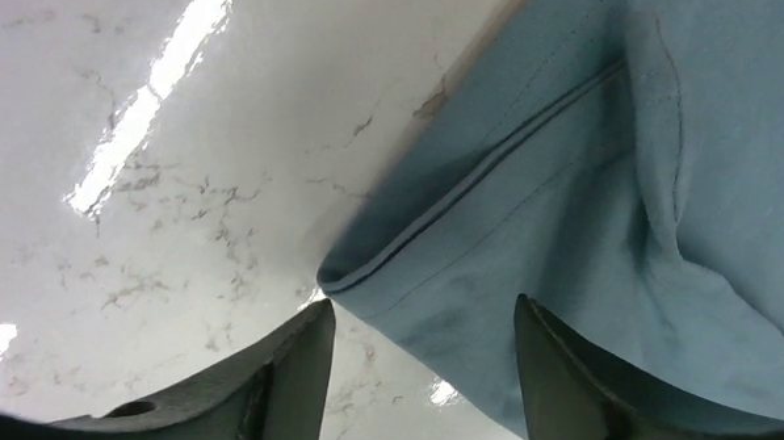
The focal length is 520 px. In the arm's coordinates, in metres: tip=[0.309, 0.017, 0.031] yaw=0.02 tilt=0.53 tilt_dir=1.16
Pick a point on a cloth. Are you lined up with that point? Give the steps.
Cloth: at (661, 200)
Spot straight below the gripper: (410, 290)
Gap right in the image ≈ 0.062 m
Gap up in the image ≈ 0.034 m
Image right, in the arm's axes = (cos(yaw), sin(yaw)) = (cos(0.02), sin(0.02)) = (1.000, 0.020)
Image up, in the arm's axes = (-sin(yaw), cos(yaw)) = (-0.020, 1.000)
Move = gap right * image right + gap up * image up = 0.062 * (1.000, 0.020) + 0.034 * (-0.020, 1.000) = (0.061, 0.035) m
New position = tip + move = (0.309, 0.017) + (0.061, 0.035) = (0.370, 0.052) m
Distance to move = sqrt(0.061^2 + 0.035^2) = 0.070 m
Lined up (within 0.02 m)? 0.070 >= 0.02, so no
